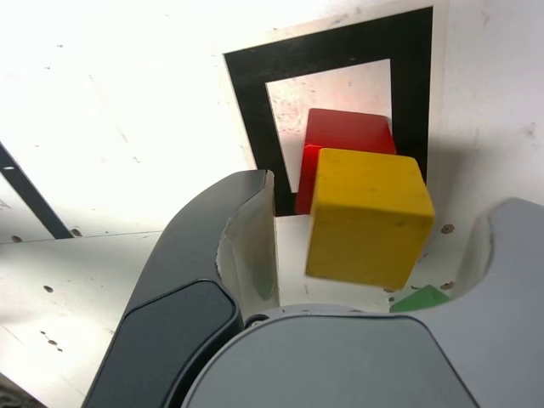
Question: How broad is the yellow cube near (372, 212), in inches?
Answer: 1.6

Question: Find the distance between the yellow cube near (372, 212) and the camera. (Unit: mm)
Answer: 114

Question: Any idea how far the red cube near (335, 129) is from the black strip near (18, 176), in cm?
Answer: 22.9

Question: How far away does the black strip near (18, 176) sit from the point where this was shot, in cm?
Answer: 23.9

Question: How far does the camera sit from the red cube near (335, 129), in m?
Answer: 0.157

